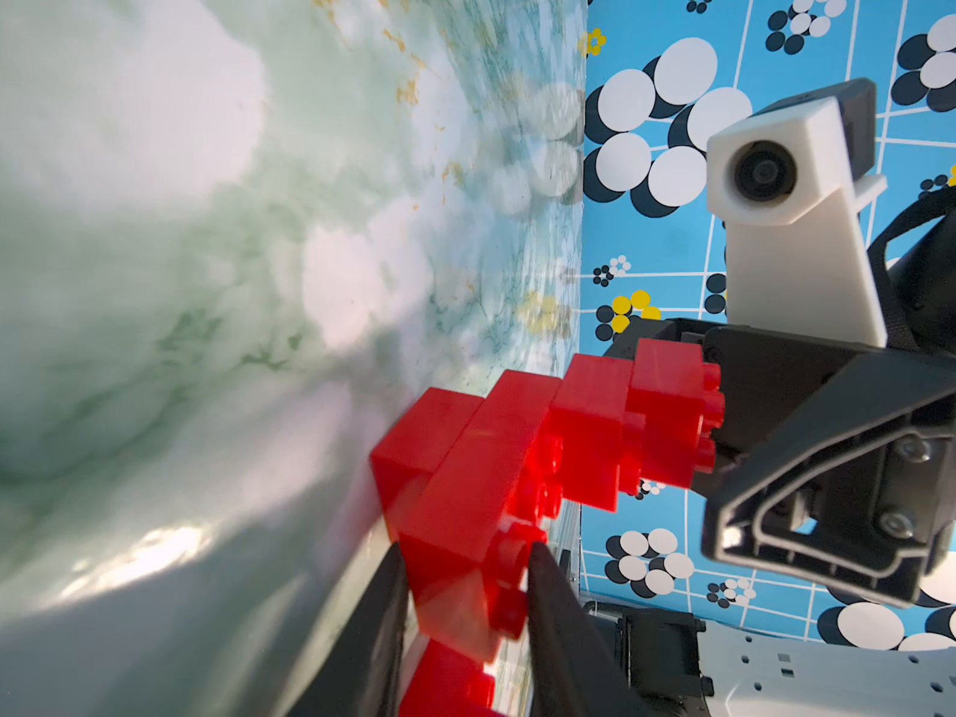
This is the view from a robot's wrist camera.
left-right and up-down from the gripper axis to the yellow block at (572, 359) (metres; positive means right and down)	No yellow block in this image
